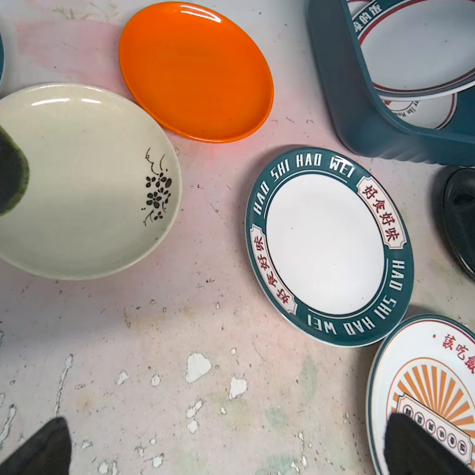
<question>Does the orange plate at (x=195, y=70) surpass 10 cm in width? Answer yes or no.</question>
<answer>yes</answer>
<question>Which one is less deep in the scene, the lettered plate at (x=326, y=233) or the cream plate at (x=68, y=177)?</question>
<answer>the cream plate</answer>
